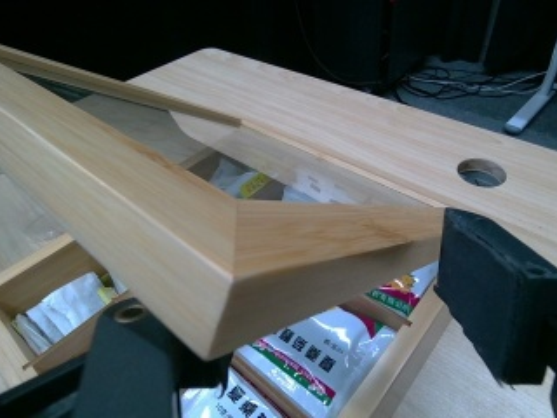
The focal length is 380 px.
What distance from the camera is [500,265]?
0.070 metres

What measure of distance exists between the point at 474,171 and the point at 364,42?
54.82 inches

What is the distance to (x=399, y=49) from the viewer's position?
1.718 m

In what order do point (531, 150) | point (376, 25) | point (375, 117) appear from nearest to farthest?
point (531, 150)
point (375, 117)
point (376, 25)

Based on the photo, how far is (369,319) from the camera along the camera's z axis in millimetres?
200

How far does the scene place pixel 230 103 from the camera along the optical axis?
0.535 meters

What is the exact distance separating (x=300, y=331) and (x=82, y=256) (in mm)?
164

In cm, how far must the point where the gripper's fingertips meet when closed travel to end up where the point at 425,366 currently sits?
18.2

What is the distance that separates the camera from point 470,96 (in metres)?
1.719

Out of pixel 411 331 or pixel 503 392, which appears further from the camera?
pixel 503 392

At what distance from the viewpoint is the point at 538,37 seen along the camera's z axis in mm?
1787

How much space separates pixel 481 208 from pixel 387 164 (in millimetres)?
107

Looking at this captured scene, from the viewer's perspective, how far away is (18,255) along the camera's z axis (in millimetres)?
367

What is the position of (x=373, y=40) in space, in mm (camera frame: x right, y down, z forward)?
(406, -715, 1575)

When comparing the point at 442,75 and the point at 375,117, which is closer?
the point at 375,117

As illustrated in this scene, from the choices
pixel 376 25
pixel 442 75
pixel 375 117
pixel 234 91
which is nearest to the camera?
pixel 375 117

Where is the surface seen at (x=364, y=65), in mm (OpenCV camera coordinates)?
(388, -643, 1662)

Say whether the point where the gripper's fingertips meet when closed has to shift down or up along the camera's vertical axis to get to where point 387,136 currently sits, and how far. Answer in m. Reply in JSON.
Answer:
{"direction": "up", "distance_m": 0.094}

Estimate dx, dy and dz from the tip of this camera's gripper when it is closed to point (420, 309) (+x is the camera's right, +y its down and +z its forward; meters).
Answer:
(0.054, 0.043, 0.078)

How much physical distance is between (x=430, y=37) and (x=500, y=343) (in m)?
2.244

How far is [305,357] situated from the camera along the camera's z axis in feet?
0.624

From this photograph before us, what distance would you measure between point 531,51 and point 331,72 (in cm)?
107.8

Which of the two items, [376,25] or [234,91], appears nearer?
[234,91]

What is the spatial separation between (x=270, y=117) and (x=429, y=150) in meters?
0.205

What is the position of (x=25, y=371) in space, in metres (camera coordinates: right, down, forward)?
(-0.125, 0.081, 0.197)

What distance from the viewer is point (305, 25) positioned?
1.689m

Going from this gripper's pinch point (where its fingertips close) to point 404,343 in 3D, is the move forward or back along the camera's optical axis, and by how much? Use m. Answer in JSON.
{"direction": "forward", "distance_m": 0.068}
